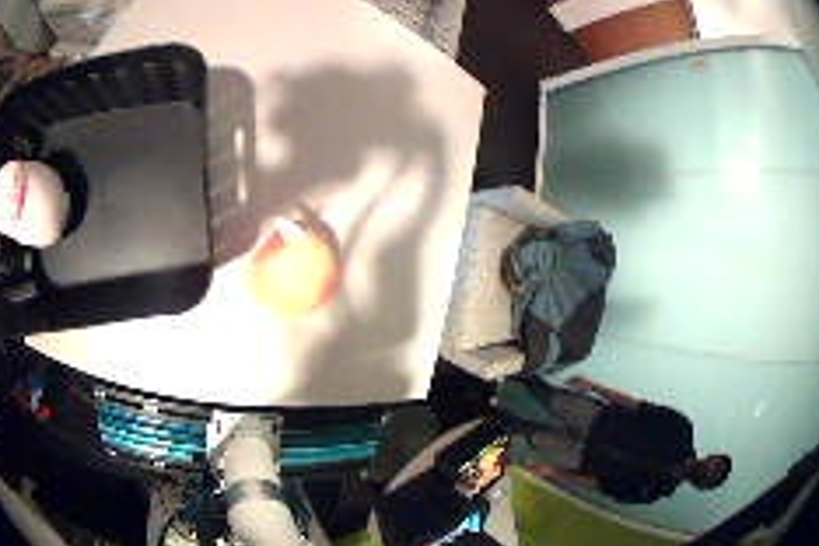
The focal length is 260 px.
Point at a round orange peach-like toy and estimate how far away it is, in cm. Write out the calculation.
Pixel: (295, 264)
Opposite edges: (294, 218), (294, 313)
Span in the image = 313 - 218 = 95 px
Physical span ≈ 11.9 cm
Depth = focal length × physical span / span in the image = 260 × 11.9 / 95 = 32.6 cm
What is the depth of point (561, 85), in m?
2.118
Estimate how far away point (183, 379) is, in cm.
29.3
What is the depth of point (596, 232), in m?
1.169
